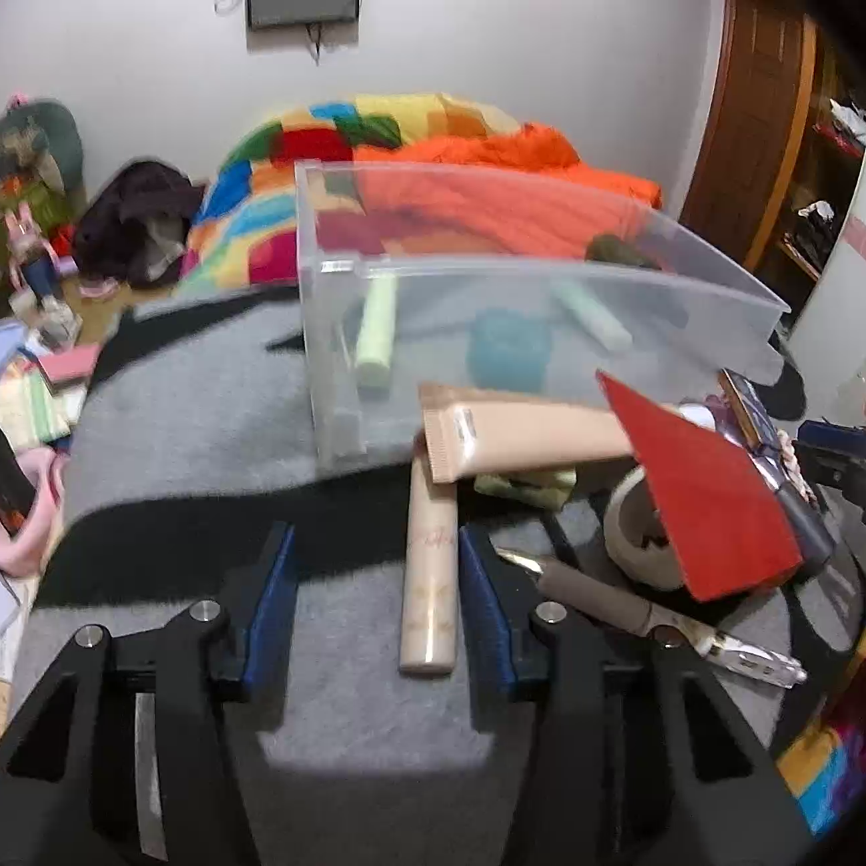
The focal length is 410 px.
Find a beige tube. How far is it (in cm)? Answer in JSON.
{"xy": [430, 587], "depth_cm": 10.3}
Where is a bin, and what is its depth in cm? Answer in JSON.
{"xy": [533, 294], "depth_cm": 11.1}
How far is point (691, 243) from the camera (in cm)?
19.7
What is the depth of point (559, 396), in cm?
15.2
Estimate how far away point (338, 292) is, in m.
0.099
